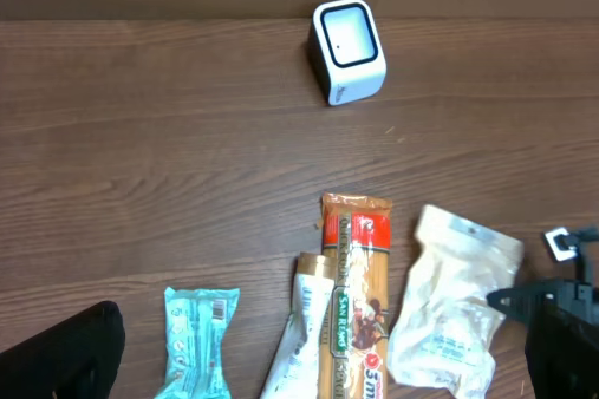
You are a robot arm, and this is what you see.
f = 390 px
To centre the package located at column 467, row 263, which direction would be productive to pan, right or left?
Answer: right
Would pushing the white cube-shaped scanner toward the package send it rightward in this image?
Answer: yes
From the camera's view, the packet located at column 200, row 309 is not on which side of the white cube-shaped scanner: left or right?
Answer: right
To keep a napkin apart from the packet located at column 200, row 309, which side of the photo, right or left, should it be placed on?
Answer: right
